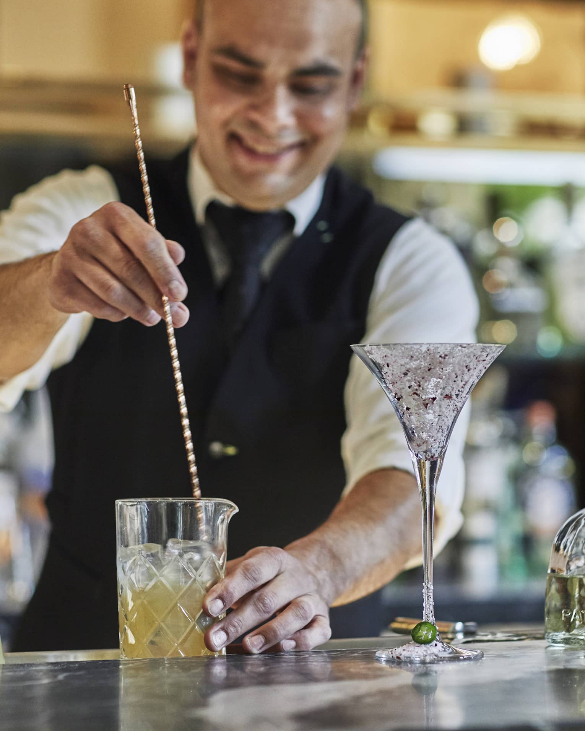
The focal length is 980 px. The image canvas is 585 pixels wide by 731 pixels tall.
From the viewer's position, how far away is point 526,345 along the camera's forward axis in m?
2.79

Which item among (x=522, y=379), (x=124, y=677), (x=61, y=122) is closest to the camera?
(x=124, y=677)

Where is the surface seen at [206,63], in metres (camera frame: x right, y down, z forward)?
(-0.14, -0.49, 1.59)

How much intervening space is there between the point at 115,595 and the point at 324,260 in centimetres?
66

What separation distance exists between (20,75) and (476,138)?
47.3 inches

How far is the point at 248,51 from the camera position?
5.01 feet

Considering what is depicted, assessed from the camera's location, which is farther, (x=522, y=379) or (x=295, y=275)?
(x=522, y=379)

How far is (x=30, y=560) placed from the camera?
2.45 meters

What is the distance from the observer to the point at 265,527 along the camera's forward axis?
1607 millimetres

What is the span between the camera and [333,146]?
1.64 meters

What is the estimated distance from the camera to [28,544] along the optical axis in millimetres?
2471

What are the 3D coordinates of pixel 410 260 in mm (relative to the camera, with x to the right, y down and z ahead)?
(200, -177, 1660)

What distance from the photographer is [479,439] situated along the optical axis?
271cm

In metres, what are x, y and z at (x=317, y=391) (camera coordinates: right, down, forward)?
(0.04, 0.04, 1.65)

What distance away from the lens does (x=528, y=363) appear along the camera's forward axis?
118 inches

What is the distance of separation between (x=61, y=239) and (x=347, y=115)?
1.74 feet

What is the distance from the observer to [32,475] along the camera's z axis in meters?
2.52

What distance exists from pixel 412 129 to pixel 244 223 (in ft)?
3.88

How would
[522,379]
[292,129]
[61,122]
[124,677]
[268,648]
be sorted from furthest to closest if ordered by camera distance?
[522,379], [61,122], [292,129], [268,648], [124,677]

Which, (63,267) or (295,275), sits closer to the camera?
(63,267)

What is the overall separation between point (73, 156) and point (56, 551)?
1264 millimetres

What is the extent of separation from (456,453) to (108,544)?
0.60 m

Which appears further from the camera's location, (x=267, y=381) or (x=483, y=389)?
(x=483, y=389)
